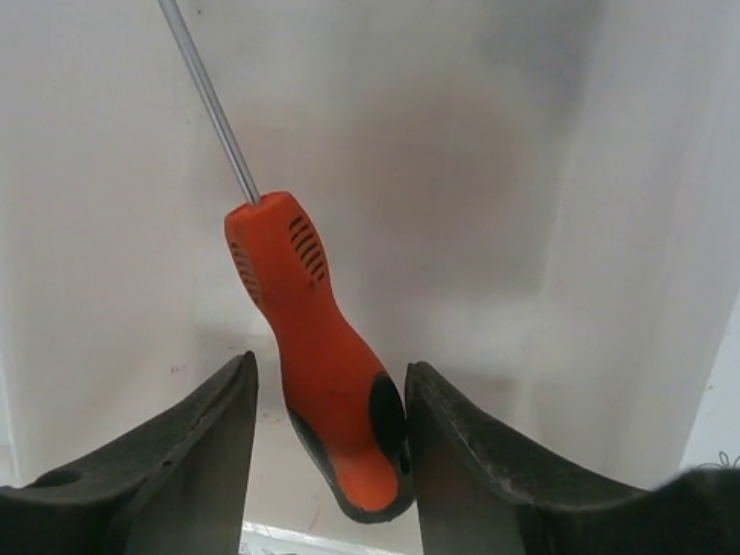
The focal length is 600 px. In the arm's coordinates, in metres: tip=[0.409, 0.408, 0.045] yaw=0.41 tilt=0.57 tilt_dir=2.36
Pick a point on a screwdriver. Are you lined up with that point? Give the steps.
Screwdriver: at (305, 301)
Where the gripper would land: (329, 372)
Error right in the picture ~ 0.001 m
Error up in the picture ~ 0.027 m
Picture right, in the arm's axes = (cos(yaw), sin(yaw)) = (cos(0.41), sin(0.41)) = (0.917, 0.399)
Picture up, in the arm's axes = (-sin(yaw), cos(yaw)) = (-0.399, 0.917)
Move = error right * picture right + error up * picture up = 0.001 * (0.917, 0.399) + 0.027 * (-0.399, 0.917) = (-0.010, 0.025) m
New position = tip + move = (0.409, 0.408) + (-0.010, 0.025) = (0.399, 0.433) m
Distance to move = sqrt((-0.010)**2 + 0.025**2) = 0.027 m
Lined up (within 0.02 m)? 0.027 >= 0.02, so no
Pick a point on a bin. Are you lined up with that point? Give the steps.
Bin: at (486, 208)
Where the gripper would land: (329, 372)
Error right in the picture ~ 0.035 m
Error up in the picture ~ 0.037 m
Picture right, in the arm's axes = (cos(yaw), sin(yaw)) = (cos(0.41), sin(0.41)) = (0.917, 0.399)
Picture up, in the arm's axes = (-sin(yaw), cos(yaw)) = (-0.399, 0.917)
Move = error right * picture right + error up * picture up = 0.035 * (0.917, 0.399) + 0.037 * (-0.399, 0.917) = (0.017, 0.048) m
New position = tip + move = (0.409, 0.408) + (0.017, 0.048) = (0.426, 0.456) m
Distance to move = sqrt(0.017**2 + 0.048**2) = 0.051 m
Lined up (within 0.02 m)? 0.051 >= 0.02, so no
